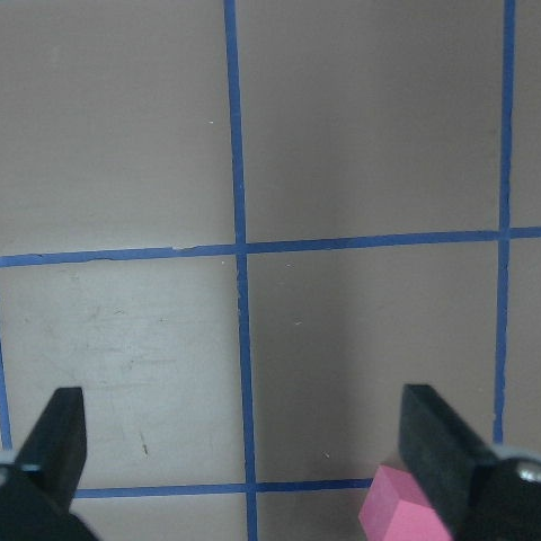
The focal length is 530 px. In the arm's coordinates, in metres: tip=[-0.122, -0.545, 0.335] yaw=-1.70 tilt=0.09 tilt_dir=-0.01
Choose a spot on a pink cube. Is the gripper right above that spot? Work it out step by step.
Pink cube: pixel (396, 513)
Spot straight below the gripper: (229, 269)
Gap right in the picture ≈ 0.140 m
Gap up in the picture ≈ -0.206 m
Picture right, in the arm's axes = (cos(yaw), sin(yaw)) = (cos(-1.70), sin(-1.70)) = (-0.129, -0.992)
Picture up, in the arm's axes = (-sin(yaw), cos(yaw)) = (0.992, -0.129)
Move = gap right * picture right + gap up * picture up = 0.140 * (-0.129, -0.992) + (-0.206) * (0.992, -0.129) = (-0.222, -0.112) m
New position = tip + move = (-0.122, -0.545) + (-0.222, -0.112) = (-0.344, -0.657) m
Length of the move = sqrt((-0.222)^2 + (-0.112)^2) = 0.249 m
Lined up (within 0.02 m)? 0.249 >= 0.02, so no
